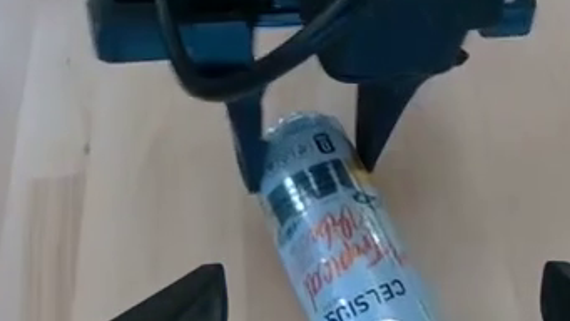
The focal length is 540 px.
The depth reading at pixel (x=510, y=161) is 29.9 cm.
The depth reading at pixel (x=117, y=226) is 31.2 cm.
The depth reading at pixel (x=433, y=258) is 28.0 cm.
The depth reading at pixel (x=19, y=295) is 30.2 cm.
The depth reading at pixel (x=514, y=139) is 30.5 cm.
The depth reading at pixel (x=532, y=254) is 27.4 cm.
